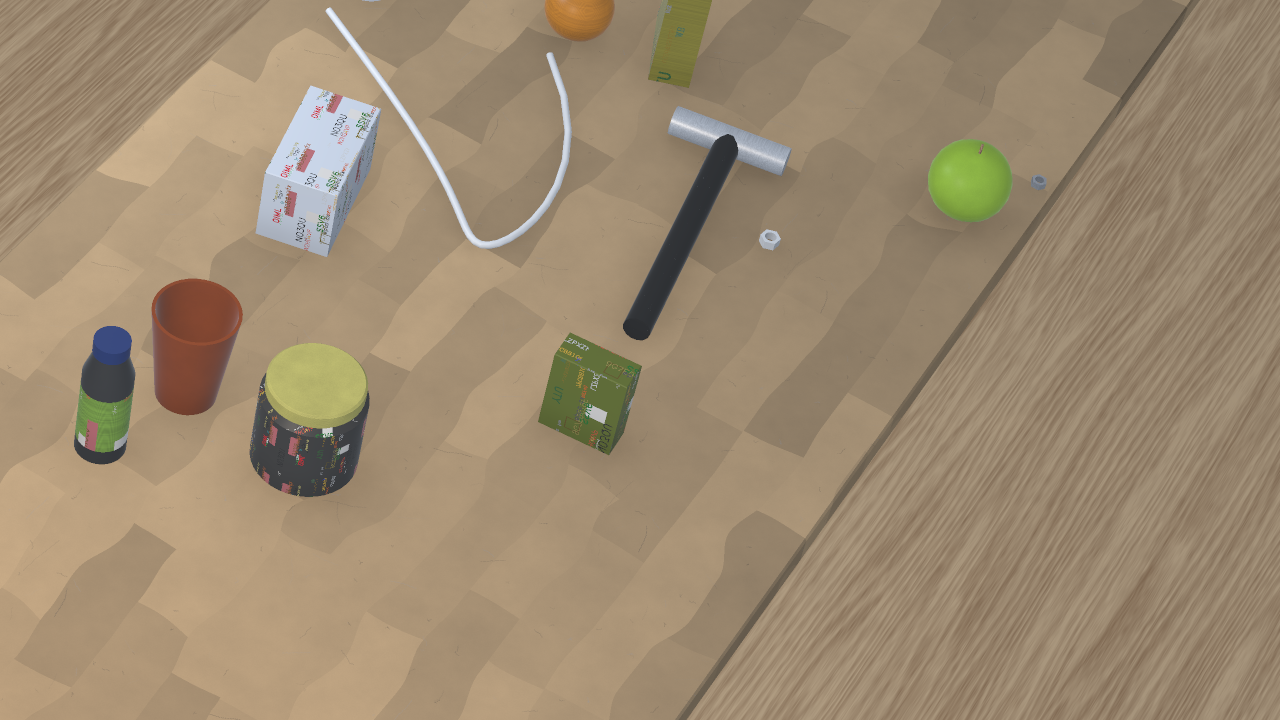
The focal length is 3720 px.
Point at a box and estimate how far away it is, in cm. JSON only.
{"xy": [589, 393], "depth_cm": 306.2}
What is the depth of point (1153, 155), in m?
4.407
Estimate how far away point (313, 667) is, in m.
2.894
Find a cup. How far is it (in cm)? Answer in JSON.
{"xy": [192, 343], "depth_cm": 296.8}
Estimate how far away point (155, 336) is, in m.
2.990
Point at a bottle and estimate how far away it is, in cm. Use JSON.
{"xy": [105, 397], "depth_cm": 293.4}
